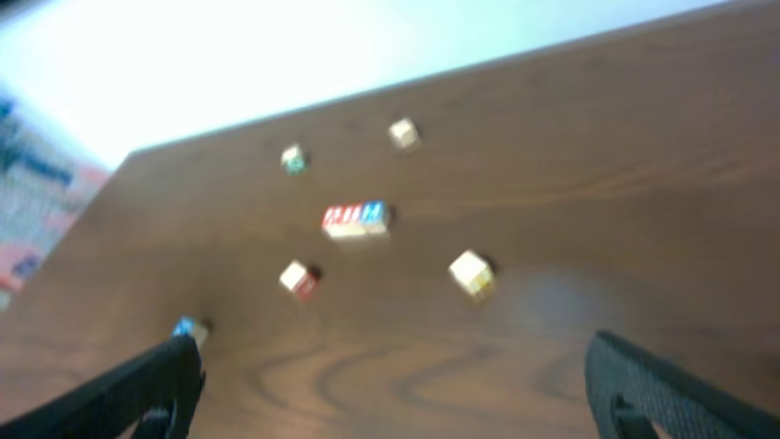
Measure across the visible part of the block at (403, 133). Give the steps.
Actual size ~ 4.8 cm
Edges: (397, 121), (411, 148)
Size in pixels = sqrt((411 - 397)**2 + (148 - 121)**2) = 30 px
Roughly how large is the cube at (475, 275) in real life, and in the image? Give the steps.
Actual size ~ 5.0 cm
Edges: (458, 258), (489, 289)
Size in pixels = sqrt((489 - 458)**2 + (289 - 258)**2) = 44 px
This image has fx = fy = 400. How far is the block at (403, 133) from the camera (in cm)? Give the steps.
Distance from the camera = focal length * actual size / size in pixels = 400 * 4.8 / 30 = 64.0 cm
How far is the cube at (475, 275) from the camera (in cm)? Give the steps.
Distance from the camera = focal length * actual size / size in pixels = 400 * 5.0 / 44 = 45.5 cm
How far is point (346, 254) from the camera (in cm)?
54.5
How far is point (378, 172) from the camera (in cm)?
62.8
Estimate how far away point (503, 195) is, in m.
0.506
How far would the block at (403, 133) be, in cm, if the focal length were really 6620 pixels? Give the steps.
Distance from the camera = focal length * actual size / size in pixels = 6620 * 4.8 / 30 = 1059.2 cm
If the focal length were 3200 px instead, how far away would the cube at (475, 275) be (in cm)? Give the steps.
Distance from the camera = focal length * actual size / size in pixels = 3200 * 5.0 / 44 = 363.6 cm
